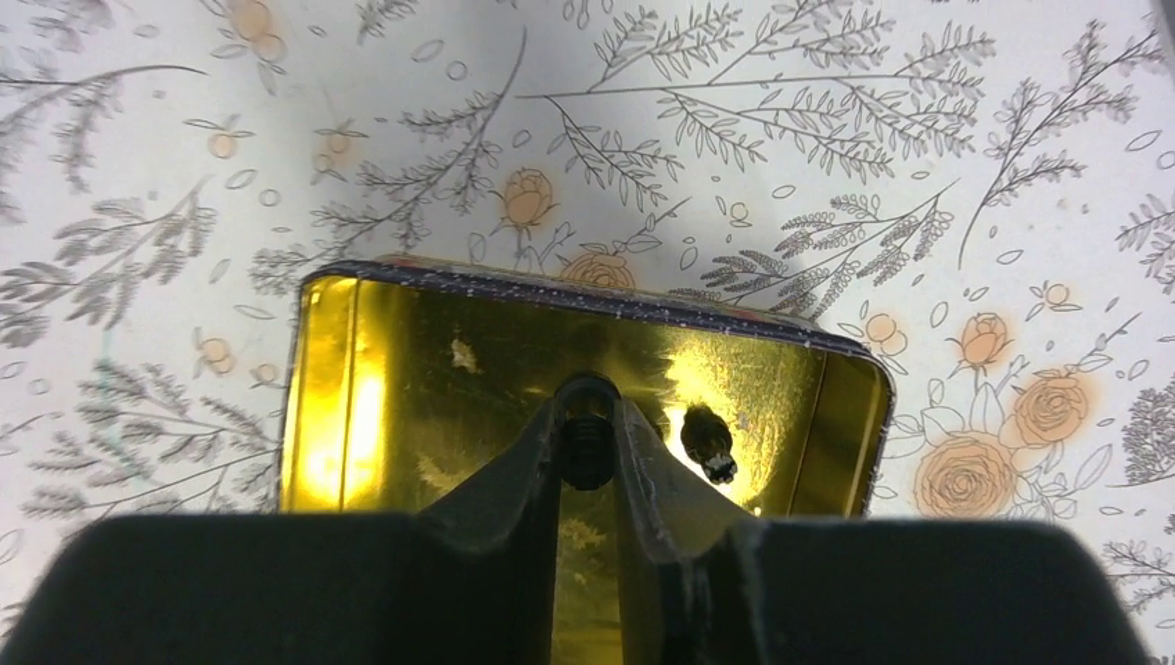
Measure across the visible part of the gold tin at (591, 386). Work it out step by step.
Real span ≈ 16.8 cm
Endpoints: (291, 383), (891, 390)
Span in the image = √((891 − 291)² + (390 − 383)²) = 600 px
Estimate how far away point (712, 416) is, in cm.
21.9
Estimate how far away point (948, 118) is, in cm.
20.2
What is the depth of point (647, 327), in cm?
21.3
